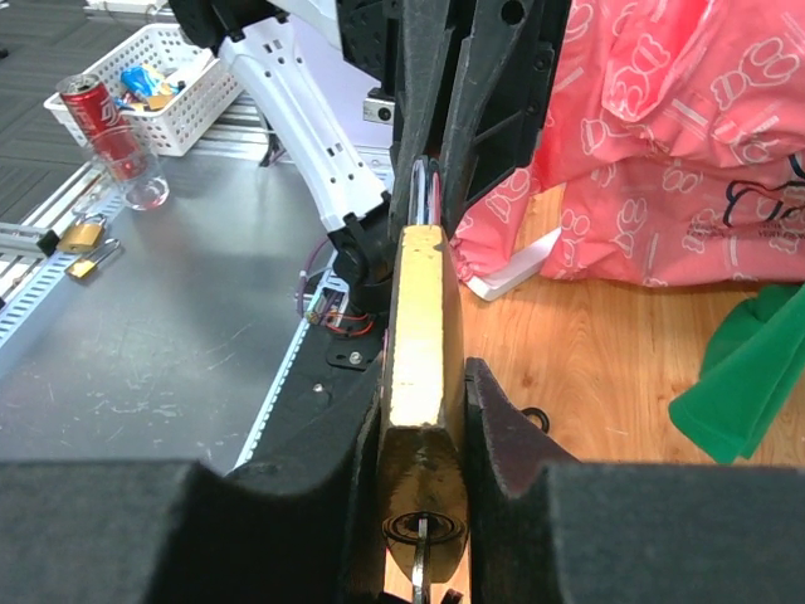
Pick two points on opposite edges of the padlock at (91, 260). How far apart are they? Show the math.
Actual size ≈ 7.3 cm
Edges: (72, 276), (117, 240)
Apparent size = √((117 - 72)² + (276 - 240)²) = 58 px
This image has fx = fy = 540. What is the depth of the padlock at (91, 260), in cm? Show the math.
Depth = focal length × actual size / apparent size = 540 × 7.3 / 58 = 68.0 cm
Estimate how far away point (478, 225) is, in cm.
62.0
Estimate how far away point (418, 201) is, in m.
0.144
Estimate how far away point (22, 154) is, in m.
2.313
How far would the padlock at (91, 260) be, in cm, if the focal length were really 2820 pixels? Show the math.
Depth = focal length × actual size / apparent size = 2820 × 7.3 / 58 = 354.9 cm
